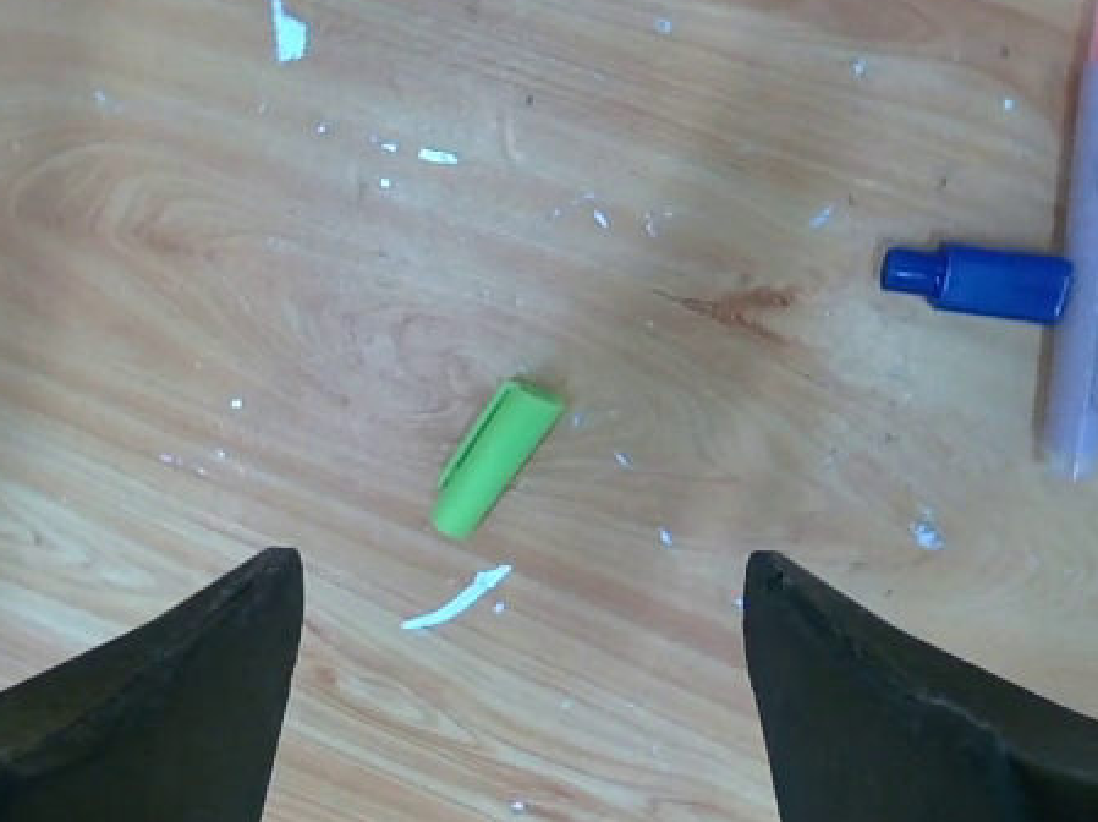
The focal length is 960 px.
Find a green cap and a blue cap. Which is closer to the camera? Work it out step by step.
Green cap: at (492, 456), depth ≈ 21.7 cm
Blue cap: at (976, 282), depth ≈ 18.4 cm
Depths: 18.4 < 21.7
Closer: blue cap
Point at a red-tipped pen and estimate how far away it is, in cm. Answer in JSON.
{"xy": [1096, 260], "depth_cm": 18.1}
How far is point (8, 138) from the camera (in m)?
0.224
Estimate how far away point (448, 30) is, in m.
0.199
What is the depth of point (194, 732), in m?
0.103
